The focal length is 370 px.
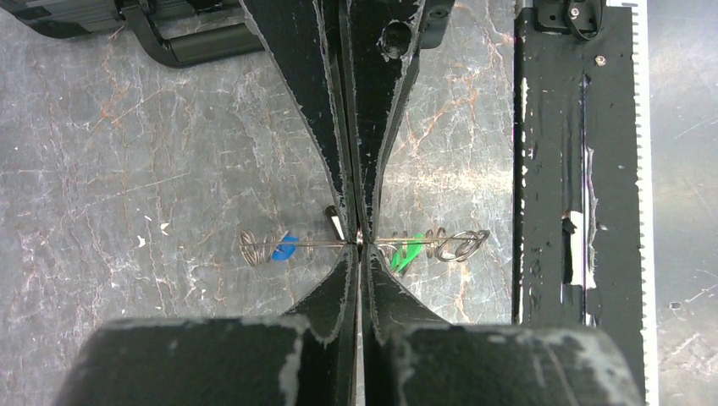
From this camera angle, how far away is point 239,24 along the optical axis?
1.128 ft

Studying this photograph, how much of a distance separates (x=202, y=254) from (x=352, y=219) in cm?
25.5

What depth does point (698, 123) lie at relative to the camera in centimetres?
36.0

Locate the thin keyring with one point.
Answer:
[315, 244]

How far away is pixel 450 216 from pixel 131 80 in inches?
13.38

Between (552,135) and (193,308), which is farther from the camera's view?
(552,135)

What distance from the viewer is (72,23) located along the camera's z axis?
333 millimetres

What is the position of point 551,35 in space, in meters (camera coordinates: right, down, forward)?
(0.191, -0.173, 0.371)

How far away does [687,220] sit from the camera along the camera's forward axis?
34.8 cm

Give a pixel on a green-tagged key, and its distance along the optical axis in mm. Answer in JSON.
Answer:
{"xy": [406, 252], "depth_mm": 343}

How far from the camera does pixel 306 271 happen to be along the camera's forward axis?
34.0cm

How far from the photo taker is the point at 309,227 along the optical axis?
1.131 feet

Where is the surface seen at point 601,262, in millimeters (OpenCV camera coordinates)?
(223, 55, 342)

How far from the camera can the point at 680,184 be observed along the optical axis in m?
0.35

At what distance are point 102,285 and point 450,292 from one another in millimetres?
321

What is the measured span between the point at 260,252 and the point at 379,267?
24.9 cm

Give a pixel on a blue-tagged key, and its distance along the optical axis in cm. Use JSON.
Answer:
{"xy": [285, 248], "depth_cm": 34.2}

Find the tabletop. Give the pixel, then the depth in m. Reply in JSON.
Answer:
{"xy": [127, 169], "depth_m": 0.349}

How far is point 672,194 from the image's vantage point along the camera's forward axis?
1.152 ft
